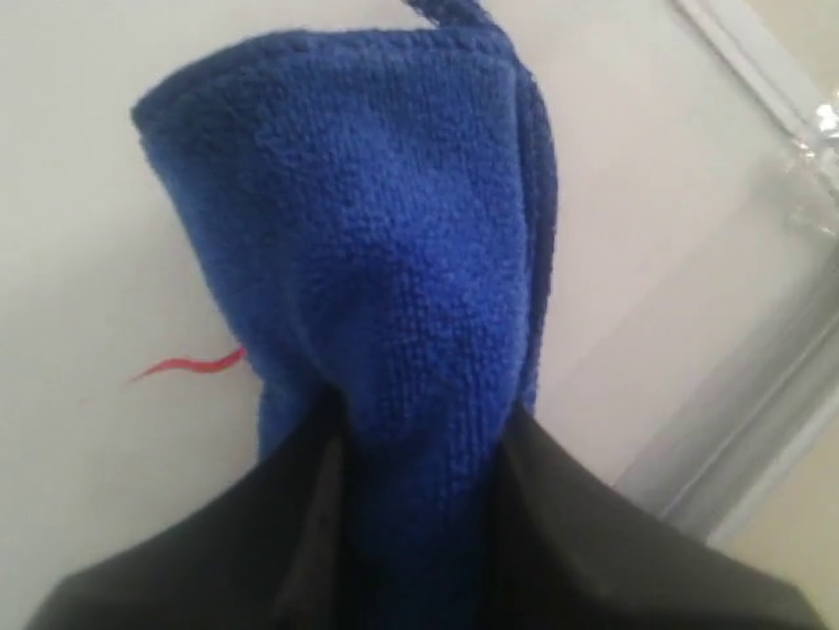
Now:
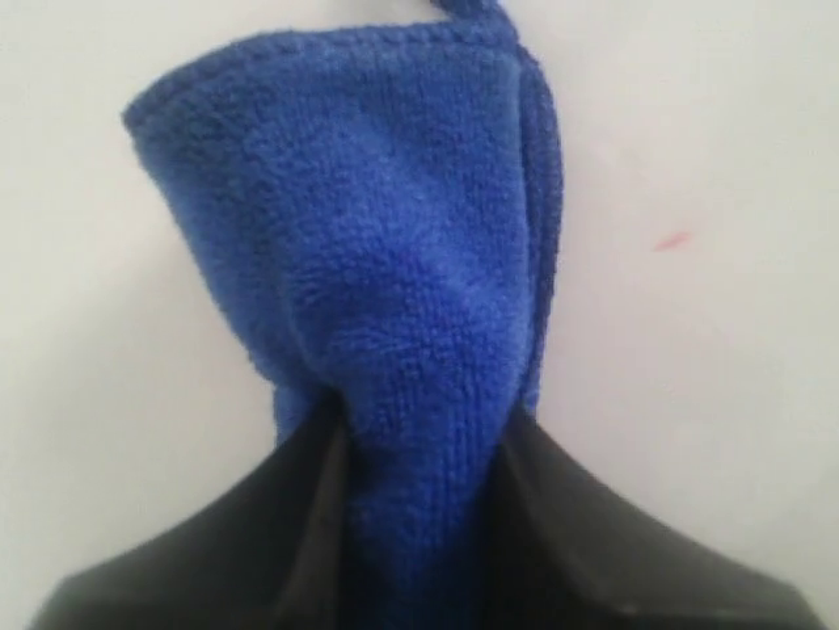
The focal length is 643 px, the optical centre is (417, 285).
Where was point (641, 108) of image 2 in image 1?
hidden
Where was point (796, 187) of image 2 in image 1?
hidden
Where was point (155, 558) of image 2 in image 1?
on the gripper
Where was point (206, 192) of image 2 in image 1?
moved
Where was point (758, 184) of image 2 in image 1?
hidden
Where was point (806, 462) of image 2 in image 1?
hidden
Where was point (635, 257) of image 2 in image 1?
hidden
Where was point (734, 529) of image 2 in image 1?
hidden
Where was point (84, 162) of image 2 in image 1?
out of view
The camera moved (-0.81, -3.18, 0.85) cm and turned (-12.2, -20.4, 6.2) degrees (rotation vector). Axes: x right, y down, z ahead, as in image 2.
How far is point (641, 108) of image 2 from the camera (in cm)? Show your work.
In image 1: hidden, so can't triangulate
Depth ~ 13.3 cm
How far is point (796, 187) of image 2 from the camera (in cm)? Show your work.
In image 1: hidden, so can't triangulate
Depth ~ 13.0 cm
